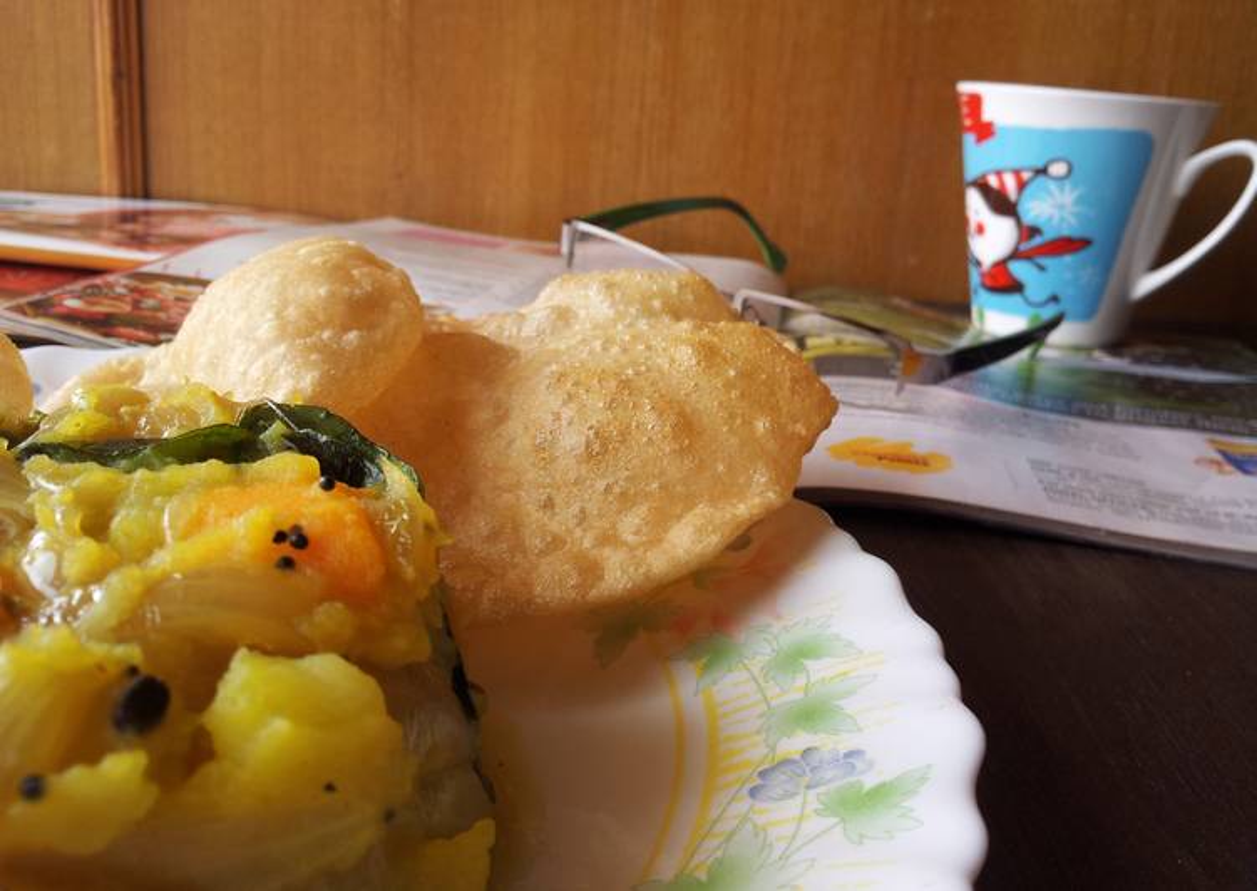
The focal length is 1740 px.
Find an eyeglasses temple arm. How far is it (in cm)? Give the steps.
Location: (690, 205)
Edges: (581, 216), (784, 252)
Apparent size = sqrt((784 - 581)^2 + (252 - 216)^2) = 206 px
Real size ≈ 6.8 cm
Distance from the camera = focal length * real size / apparent size = 1740 * 6.8 / 206 = 57.4 cm
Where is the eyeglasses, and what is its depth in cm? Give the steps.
Location: (785, 309)
Edges: (564, 223), (1036, 344)
Apparent size = sqrt((1036 - 564)^2 + (344 - 223)^2) = 487 px
Real size ≈ 14.5 cm
Distance from the camera = focal length * real size / apparent size = 1740 * 14.5 / 487 = 51.8 cm
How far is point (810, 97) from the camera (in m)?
0.612
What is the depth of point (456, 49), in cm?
61.7
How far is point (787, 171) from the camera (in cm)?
62.4
